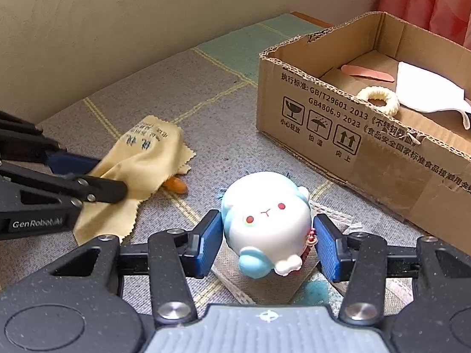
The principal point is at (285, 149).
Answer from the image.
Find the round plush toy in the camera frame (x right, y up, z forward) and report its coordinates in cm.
[-0.2, -2.5, 12.4]
